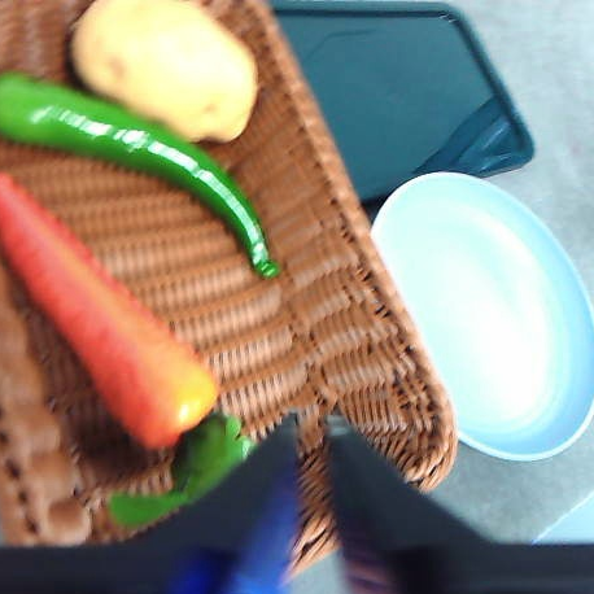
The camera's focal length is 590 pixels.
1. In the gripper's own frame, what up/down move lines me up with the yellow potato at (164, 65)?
Move the gripper 8.2 centimeters up.
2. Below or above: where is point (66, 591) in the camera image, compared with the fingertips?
In the camera image, point (66, 591) is below the fingertips.
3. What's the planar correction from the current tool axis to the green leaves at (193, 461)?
It's 4.9 centimeters left and 6.7 centimeters down.
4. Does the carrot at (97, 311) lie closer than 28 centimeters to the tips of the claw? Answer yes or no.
yes
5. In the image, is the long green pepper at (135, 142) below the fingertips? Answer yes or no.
No.
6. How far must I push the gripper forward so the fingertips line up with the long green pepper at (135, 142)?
Still 19.6 centimeters.
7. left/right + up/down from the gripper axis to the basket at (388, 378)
You'd move 3.7 centimeters right and 6.4 centimeters down.
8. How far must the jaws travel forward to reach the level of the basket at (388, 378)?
16.1 centimeters more.
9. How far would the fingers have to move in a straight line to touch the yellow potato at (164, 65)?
I estimate 22.8 centimeters.
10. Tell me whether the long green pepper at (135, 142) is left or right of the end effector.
I'd say left.
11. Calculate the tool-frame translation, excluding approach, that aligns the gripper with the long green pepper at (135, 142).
It's 8.8 centimeters left and 4.8 centimeters up.
